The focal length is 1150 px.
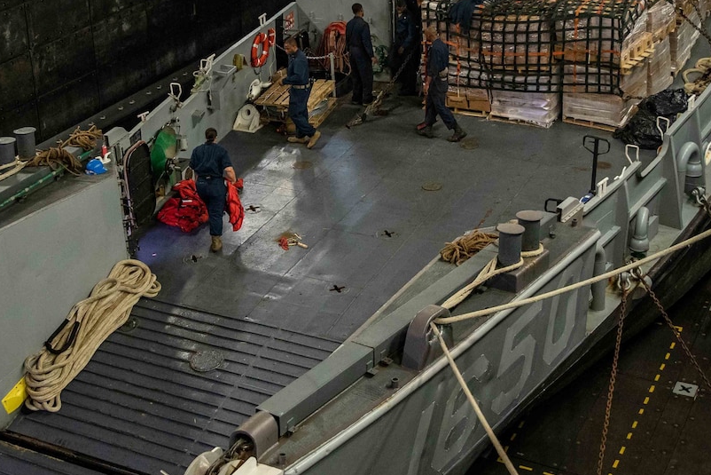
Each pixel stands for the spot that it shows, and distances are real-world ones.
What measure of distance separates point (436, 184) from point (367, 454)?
3.46 meters

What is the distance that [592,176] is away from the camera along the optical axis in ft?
26.6

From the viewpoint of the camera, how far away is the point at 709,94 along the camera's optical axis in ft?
29.7

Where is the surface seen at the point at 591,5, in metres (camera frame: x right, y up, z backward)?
(1.89, 1.85, -9.15)

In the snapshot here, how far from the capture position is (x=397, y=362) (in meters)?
5.95

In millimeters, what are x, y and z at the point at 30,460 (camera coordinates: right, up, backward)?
(-1770, -1208, -6316)

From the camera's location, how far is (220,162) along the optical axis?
7813mm

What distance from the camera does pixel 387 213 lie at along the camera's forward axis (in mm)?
8299

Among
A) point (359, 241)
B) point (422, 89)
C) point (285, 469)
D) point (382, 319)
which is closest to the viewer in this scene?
point (285, 469)

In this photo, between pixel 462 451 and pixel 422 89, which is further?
pixel 422 89

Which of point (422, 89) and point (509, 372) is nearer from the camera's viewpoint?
point (509, 372)

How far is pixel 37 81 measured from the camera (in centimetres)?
1181

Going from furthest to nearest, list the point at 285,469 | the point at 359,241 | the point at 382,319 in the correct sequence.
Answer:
the point at 359,241
the point at 382,319
the point at 285,469

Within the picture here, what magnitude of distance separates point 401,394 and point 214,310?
196cm

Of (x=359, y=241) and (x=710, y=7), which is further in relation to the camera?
(x=710, y=7)

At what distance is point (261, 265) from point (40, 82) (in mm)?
5248

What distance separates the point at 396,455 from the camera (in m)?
5.91

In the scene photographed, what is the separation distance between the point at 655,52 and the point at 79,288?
520cm

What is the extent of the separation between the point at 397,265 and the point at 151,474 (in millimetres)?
2274

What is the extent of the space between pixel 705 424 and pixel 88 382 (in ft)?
13.3

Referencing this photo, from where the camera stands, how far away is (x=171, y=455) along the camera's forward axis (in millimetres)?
6200

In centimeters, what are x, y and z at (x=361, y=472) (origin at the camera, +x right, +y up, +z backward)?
(3, -112, -560)

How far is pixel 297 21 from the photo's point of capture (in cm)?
1037
